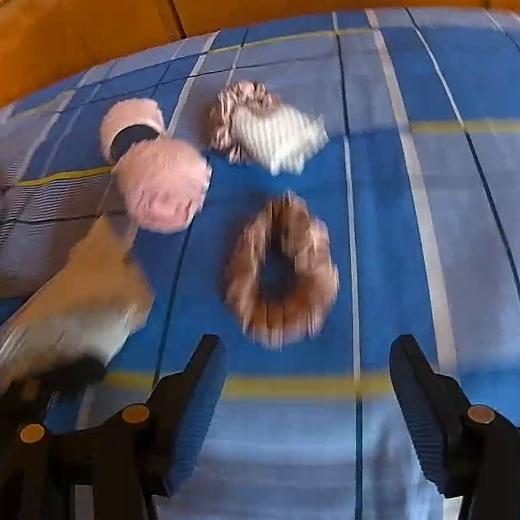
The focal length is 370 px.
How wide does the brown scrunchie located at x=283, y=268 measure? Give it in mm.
The span of the brown scrunchie located at x=283, y=268 from edge to edge is 53 millimeters.
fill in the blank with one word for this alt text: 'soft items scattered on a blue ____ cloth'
plaid
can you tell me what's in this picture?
a gripper is over a blue plaid cloth with a ring-shaped brownish scrunchie, some fuzzy pink items and other soft-looking things lying on it.
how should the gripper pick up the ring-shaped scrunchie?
gently pinch one side
